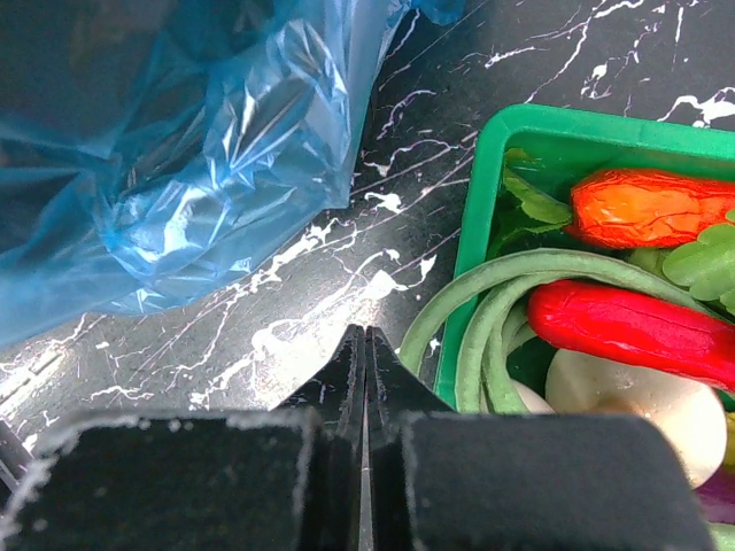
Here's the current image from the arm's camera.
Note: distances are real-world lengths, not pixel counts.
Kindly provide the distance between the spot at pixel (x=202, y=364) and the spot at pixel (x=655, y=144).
~0.263 m
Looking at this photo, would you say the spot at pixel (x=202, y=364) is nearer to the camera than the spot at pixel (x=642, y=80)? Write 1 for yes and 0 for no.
0
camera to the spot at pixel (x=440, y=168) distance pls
~0.252 m
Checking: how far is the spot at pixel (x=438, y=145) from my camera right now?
~0.251 m
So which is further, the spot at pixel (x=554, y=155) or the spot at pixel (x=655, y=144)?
the spot at pixel (x=554, y=155)
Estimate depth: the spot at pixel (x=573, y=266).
~0.190 m
